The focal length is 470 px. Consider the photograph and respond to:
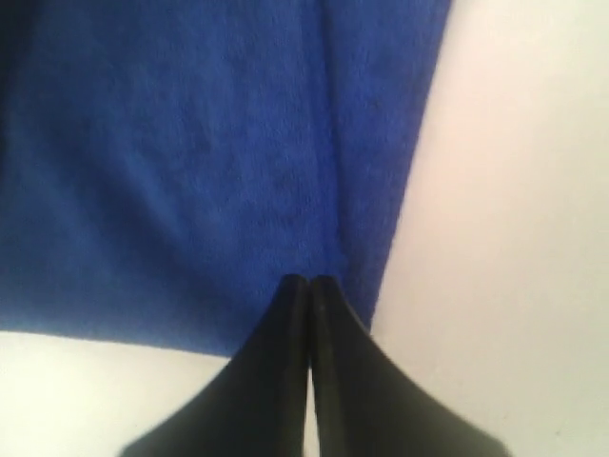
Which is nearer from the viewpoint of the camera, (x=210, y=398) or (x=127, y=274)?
(x=210, y=398)

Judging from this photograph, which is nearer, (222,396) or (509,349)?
(222,396)

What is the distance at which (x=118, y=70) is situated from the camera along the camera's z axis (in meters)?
0.163

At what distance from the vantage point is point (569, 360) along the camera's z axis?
0.554ft

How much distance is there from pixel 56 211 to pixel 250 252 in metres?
0.072

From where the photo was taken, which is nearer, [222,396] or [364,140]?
[222,396]

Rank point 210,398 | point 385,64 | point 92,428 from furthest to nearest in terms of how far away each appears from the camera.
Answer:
1. point 92,428
2. point 385,64
3. point 210,398

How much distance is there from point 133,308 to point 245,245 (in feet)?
0.160

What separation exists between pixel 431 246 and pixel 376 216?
2.3 centimetres

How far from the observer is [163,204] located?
6.67 inches

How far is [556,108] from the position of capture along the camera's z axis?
155 mm

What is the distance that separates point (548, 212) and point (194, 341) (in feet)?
0.436

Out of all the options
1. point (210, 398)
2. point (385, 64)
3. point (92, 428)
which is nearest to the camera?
point (210, 398)

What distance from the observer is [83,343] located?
190 millimetres

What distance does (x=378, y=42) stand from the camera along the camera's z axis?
14.9cm

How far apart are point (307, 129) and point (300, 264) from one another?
4.7cm

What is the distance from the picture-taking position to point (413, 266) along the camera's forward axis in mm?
169

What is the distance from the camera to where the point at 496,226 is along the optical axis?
16.4 cm

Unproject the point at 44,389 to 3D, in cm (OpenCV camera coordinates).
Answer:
(-10.7, 7.6, 19.6)

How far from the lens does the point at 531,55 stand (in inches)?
6.01

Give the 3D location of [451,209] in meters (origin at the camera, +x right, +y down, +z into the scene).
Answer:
(0.052, 0.001, 0.165)

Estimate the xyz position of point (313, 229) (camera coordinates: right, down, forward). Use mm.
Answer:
(4, 8, 163)

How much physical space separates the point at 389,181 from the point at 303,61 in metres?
0.049
